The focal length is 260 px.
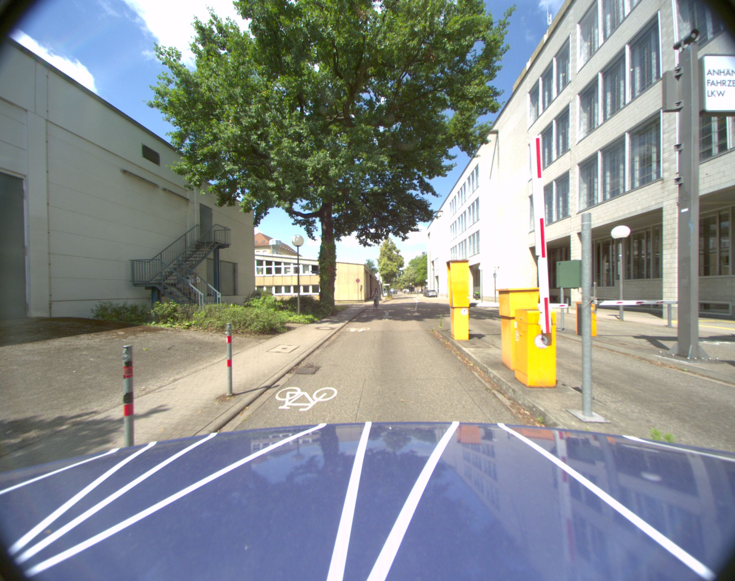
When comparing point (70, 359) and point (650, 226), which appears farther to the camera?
point (650, 226)

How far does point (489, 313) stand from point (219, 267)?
1666 cm

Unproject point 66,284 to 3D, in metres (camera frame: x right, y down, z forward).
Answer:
(-10.11, -0.30, 8.62)

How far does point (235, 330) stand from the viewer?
25.2ft

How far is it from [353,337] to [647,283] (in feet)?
54.8

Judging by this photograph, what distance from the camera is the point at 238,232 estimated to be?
59.9 ft

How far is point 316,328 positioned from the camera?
10724 mm

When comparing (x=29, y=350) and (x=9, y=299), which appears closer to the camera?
(x=29, y=350)

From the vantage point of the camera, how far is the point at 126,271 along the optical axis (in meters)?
10.6

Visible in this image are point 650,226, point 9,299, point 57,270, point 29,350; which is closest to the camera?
point 29,350

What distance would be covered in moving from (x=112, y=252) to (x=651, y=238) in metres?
25.5

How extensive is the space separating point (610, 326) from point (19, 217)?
64.8 ft

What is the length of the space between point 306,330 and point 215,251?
9.77m

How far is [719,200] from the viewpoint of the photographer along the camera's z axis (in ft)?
32.8

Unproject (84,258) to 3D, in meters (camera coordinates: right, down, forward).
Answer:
(-10.06, -1.25, 9.12)

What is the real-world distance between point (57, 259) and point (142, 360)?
6.70 metres

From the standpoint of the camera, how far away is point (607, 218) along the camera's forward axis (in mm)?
13620

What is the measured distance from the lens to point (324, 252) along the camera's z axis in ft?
47.7

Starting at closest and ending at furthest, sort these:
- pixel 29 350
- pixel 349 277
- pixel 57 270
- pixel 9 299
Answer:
pixel 29 350 → pixel 9 299 → pixel 57 270 → pixel 349 277

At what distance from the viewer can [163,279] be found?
10.3 metres

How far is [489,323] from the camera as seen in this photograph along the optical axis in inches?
411

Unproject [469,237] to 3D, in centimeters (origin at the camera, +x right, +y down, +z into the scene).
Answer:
(1444, -801, 3709)
